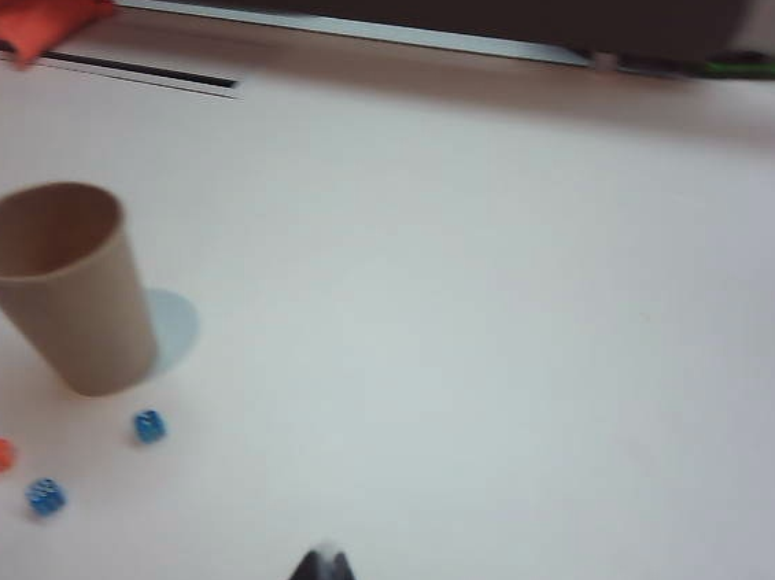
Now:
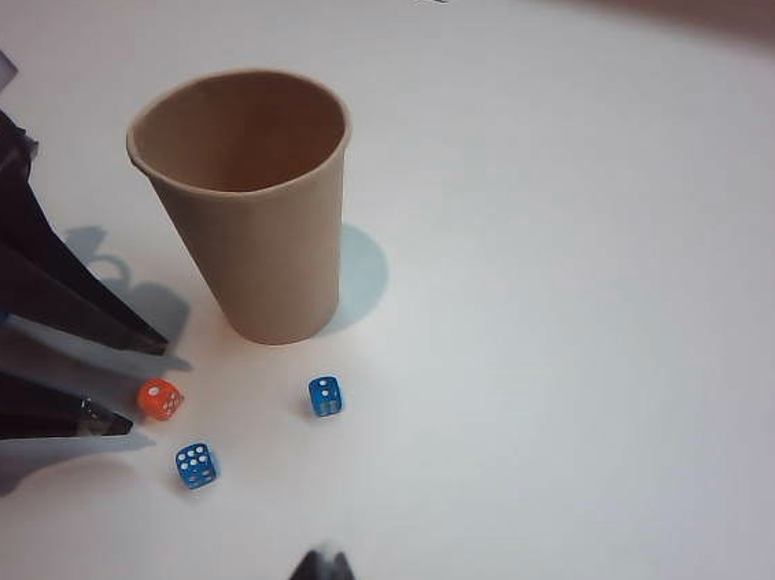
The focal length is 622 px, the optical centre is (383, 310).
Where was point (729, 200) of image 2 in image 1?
[455, 228]
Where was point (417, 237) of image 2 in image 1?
[221, 291]
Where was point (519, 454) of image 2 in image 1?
[303, 437]
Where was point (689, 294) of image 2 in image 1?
[426, 300]
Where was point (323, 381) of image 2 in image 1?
[145, 415]
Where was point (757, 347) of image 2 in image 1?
[472, 330]
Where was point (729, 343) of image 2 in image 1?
[453, 331]
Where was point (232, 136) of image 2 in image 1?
[43, 234]
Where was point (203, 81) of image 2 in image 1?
[11, 197]
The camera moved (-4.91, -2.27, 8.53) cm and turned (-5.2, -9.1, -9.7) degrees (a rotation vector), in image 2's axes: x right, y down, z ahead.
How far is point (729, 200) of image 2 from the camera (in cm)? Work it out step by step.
Match in image 1: (455, 228)
Lens distortion: small
Without the rotation = (455, 228) rotated by (5.2, 9.1, 9.7) degrees = (578, 189)
Shift in x = 578 − 729 = -151 px
Pixels from centre = 578 − 383 = 195 px
Depth = (focal length × move right − pixels from centre × move ahead) ÷ shift = (622 × (-4.91) − 195 × 8.53) ÷ (-151) = (-3054.02 − 1663.35) ÷ (-151) = -4717.37 ÷ (-151) = 31.2 cm
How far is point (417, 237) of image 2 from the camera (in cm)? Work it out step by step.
Match in image 1: (221, 291)
Lens distortion: small
Without the rotation = (221, 291) rotated by (5.2, 9.1, 9.7) degrees = (332, 217)
Shift in x = 332 − 417 = -85 px
Pixels from centre = 332 − 383 = -51 px
Depth = (focal length × move right − pixels from centre × move ahead) ÷ shift = (622 × (-4.91) − (-51) × 8.53) ÷ (-85) = (-3054.02 − (-435.03)) ÷ (-85) = -2618.99 ÷ (-85) = 30.8 cm
